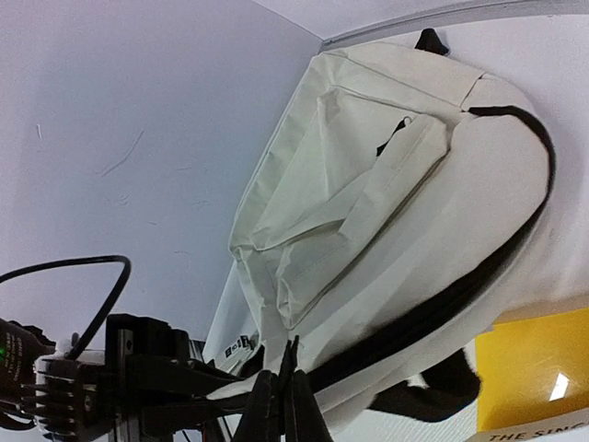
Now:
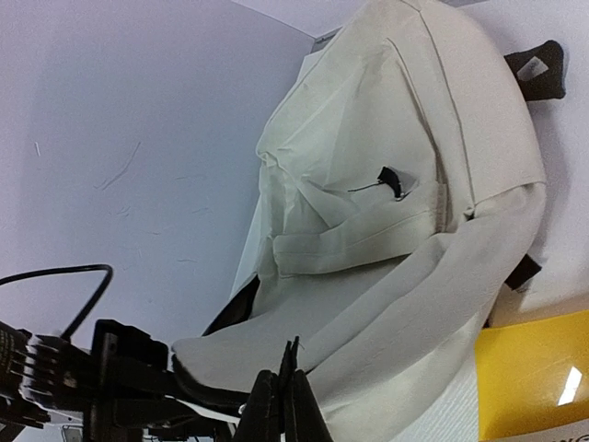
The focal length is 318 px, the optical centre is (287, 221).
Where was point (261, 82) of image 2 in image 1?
[268, 80]
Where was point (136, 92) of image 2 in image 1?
[143, 81]
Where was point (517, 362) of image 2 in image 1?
[516, 356]
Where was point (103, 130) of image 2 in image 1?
[108, 117]
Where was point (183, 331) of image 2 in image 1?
[175, 323]
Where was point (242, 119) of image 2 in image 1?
[247, 115]
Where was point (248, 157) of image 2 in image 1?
[250, 153]
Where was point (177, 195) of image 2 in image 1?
[177, 187]
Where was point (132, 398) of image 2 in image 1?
moved
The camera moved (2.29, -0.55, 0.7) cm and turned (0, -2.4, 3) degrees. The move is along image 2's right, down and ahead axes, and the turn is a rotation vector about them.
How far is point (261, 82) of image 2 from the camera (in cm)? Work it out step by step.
In image 1: (268, 80)
Lens distortion: too large to triangulate
Depth: about 58.7 cm
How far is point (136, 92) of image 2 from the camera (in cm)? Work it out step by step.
In image 1: (143, 81)
Lens distortion: too large to triangulate
Depth: about 50.3 cm
